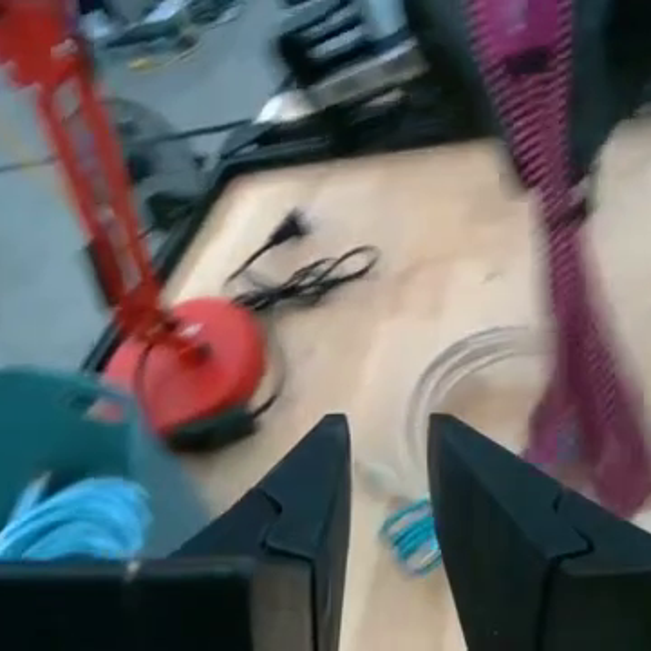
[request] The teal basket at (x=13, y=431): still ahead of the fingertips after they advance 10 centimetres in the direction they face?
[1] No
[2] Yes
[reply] 2
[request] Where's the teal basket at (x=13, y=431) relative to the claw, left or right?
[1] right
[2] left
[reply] 2
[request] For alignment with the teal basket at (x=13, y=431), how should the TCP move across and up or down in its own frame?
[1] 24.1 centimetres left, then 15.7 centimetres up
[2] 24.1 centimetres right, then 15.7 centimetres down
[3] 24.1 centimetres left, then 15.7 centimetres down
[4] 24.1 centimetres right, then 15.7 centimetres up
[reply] 3
